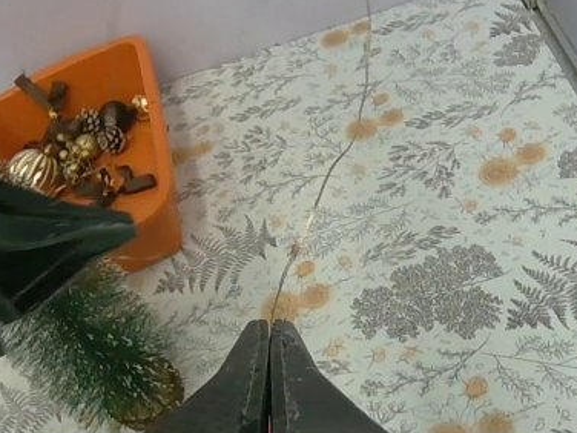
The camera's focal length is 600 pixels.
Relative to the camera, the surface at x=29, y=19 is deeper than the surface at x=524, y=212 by 243 millimeters.
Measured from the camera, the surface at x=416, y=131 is 735 millimeters away.
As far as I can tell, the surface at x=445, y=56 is 804 millimeters from the camera.
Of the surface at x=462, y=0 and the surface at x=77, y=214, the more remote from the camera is the surface at x=462, y=0.
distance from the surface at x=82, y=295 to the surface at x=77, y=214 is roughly 201 millimeters
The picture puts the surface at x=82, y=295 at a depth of 489 millimeters.
